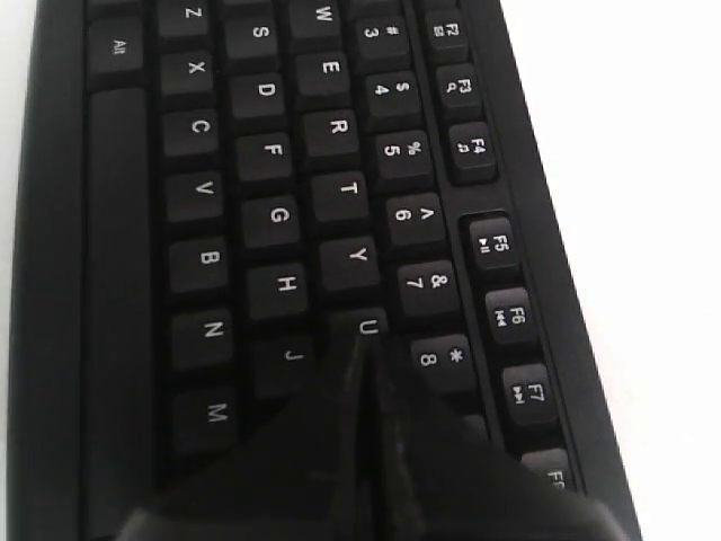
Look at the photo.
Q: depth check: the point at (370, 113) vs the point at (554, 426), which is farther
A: the point at (370, 113)
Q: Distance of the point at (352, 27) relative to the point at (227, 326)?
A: 9.4 cm
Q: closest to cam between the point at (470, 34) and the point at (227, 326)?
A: the point at (227, 326)
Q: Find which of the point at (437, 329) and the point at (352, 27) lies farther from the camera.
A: the point at (352, 27)
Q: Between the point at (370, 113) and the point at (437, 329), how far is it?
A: 6.3 cm
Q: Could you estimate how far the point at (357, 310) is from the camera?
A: 13.9 cm
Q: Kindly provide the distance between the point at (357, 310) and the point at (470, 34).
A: 9.0 cm
